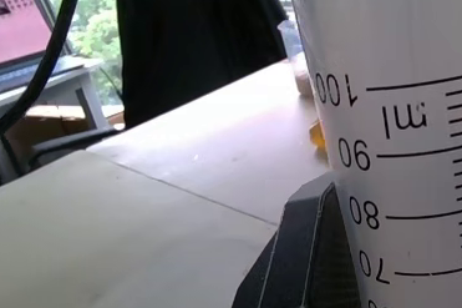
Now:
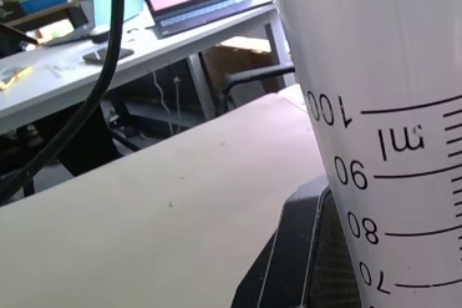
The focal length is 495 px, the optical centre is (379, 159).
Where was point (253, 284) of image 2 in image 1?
on the gripper
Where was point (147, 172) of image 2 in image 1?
out of view
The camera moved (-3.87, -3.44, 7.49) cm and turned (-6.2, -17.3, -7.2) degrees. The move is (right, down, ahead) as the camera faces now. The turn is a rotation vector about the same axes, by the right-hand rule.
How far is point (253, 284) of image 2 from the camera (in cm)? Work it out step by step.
Match in image 1: it moves with the camera, so can't triangulate
Depth by eye ≈ 6.5 cm
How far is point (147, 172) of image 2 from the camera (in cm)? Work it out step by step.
Match in image 1: out of view, so can't triangulate
Depth by eye ≈ 42.9 cm
